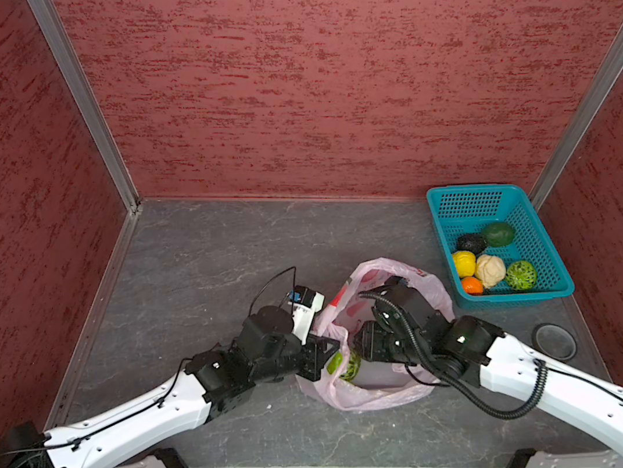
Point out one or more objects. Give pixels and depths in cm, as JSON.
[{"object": "teal plastic perforated basket", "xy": [496, 245], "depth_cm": 111.4}, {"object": "yellow fruit", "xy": [466, 262], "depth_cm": 102.8}, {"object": "beige potato", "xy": [491, 269], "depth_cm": 101.7}, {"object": "dark green avocado", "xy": [498, 233], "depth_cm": 109.5}, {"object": "dark purple mangosteen", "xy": [469, 242], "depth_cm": 108.3}, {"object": "orange fruit", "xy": [471, 284], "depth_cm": 99.2}]
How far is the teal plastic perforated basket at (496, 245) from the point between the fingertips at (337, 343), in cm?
58.4
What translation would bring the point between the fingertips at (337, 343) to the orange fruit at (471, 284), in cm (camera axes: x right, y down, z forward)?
32.7, -8.5, 22.0
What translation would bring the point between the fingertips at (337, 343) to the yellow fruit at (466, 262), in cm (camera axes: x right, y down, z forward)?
32.9, -13.4, 25.6
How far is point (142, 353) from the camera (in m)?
0.936
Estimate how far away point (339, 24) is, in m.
0.875
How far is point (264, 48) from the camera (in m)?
0.915
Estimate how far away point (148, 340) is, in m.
0.957
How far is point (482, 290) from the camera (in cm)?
100.9
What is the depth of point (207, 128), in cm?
107.5
